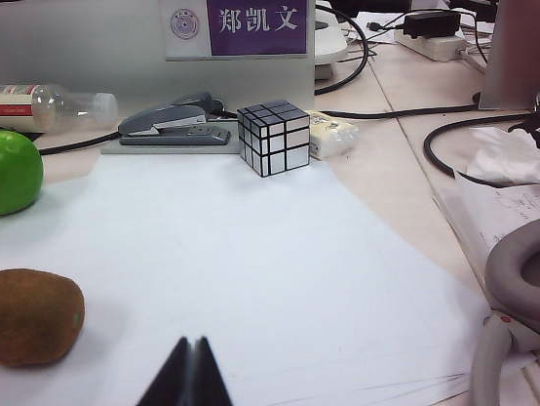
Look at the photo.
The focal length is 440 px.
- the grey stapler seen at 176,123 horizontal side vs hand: Left
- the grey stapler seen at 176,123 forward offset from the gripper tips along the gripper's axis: 417 millimetres
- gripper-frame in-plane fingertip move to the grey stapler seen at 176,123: Left by 68 millimetres, down by 147 millimetres
